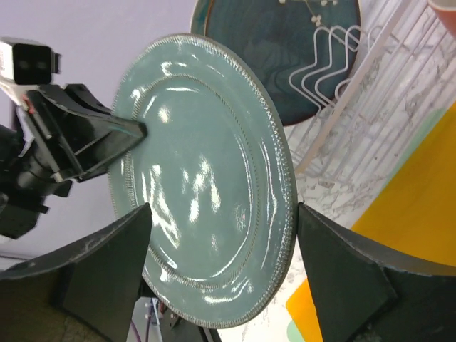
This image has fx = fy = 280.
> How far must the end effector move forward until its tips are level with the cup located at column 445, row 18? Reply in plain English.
Something like 15.9 cm.
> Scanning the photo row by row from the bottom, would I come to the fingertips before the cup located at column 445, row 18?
Yes.
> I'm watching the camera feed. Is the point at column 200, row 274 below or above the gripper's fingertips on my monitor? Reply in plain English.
The point at column 200, row 274 appears below the gripper's fingertips in the picture.
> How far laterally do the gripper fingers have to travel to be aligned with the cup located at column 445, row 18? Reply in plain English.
Best guess: 18.1 cm to the right.
